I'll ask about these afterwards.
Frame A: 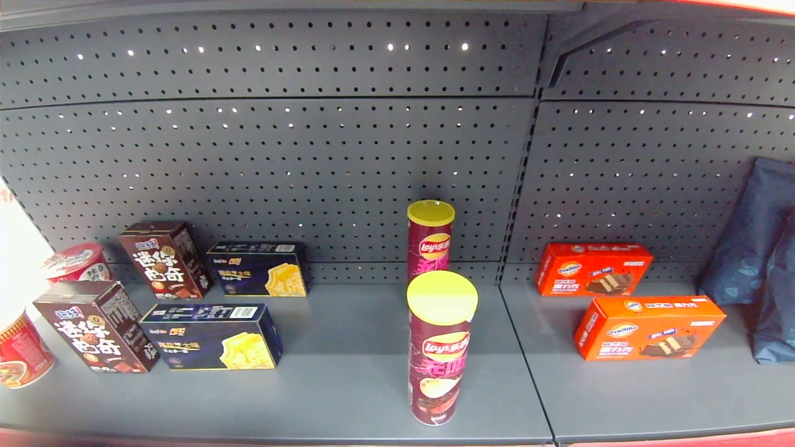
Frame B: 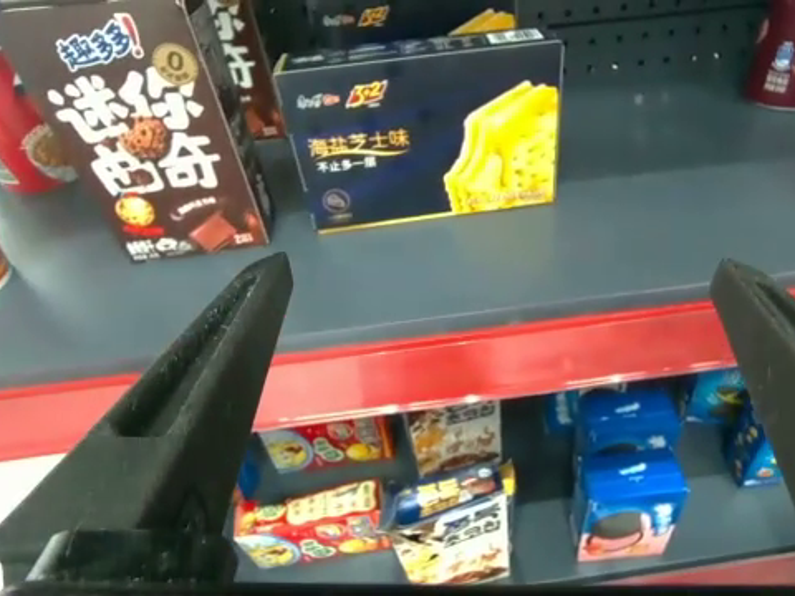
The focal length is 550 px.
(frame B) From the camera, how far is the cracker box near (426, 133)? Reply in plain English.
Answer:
31.8 cm from the camera.
